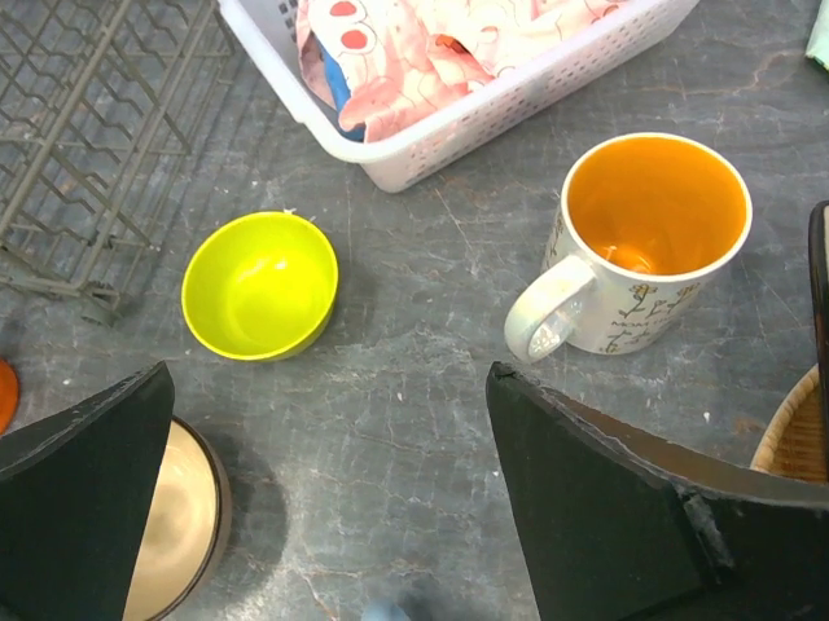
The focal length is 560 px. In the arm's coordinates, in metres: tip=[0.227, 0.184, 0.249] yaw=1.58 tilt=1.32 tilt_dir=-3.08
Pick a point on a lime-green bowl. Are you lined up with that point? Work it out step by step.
Lime-green bowl: pixel (258, 290)
Going straight down, the gripper lands at: (413, 487)
Error right in the picture ≈ -0.110 m
Error up in the picture ≈ 0.150 m
Picture right, in the arm's axes = (cos(yaw), sin(yaw)) = (cos(1.58), sin(1.58)) = (-0.009, 1.000)
Picture up, in the arm's axes = (-sin(yaw), cos(yaw)) = (-1.000, -0.009)
Move = error right · picture right + error up · picture up = -0.110 · (-0.009, 1.000) + 0.150 · (-1.000, -0.009) = (-0.149, -0.111) m
New position = tip + move = (0.227, 0.184) + (-0.149, -0.111) = (0.078, 0.073) m
Length of the move = √((-0.149)² + (-0.111)²) = 0.186 m
Lined up (within 0.02 m)? 0.186 ≥ 0.02, so no
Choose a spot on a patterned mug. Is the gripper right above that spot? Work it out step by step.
Patterned mug: pixel (654, 210)
Going straight down, the gripper lands at: (413, 487)
Error right in the picture ≈ 0.157 m
Error up in the picture ≈ 0.145 m
Picture right, in the arm's axes = (cos(yaw), sin(yaw)) = (cos(1.58), sin(1.58)) = (-0.009, 1.000)
Picture up, in the arm's axes = (-sin(yaw), cos(yaw)) = (-1.000, -0.009)
Move = error right · picture right + error up · picture up = 0.157 · (-0.009, 1.000) + 0.145 · (-1.000, -0.009) = (-0.146, 0.156) m
New position = tip + move = (0.227, 0.184) + (-0.146, 0.156) = (0.081, 0.340) m
Length of the move = √((-0.146)² + 0.156²) = 0.214 m
Lined up (within 0.02 m)? 0.214 ≥ 0.02, so no
